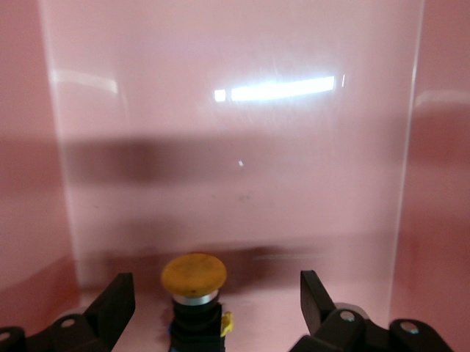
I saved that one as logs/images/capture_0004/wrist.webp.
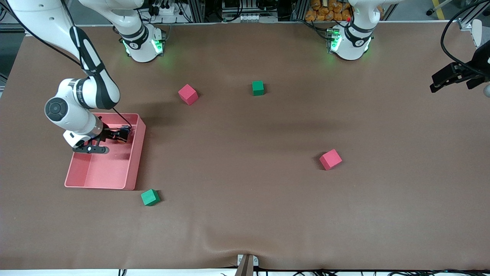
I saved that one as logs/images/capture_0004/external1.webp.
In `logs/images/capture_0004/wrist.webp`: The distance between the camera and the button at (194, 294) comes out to 161mm.
